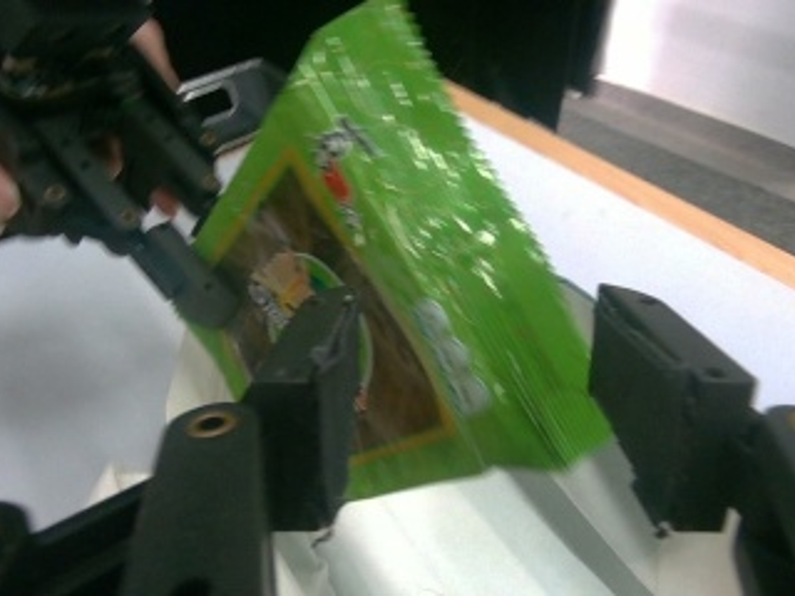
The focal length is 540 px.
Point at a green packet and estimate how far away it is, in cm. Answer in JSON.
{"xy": [363, 204], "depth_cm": 12.4}
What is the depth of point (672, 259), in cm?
41.5
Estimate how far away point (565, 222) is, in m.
0.453
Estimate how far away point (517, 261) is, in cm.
11.6
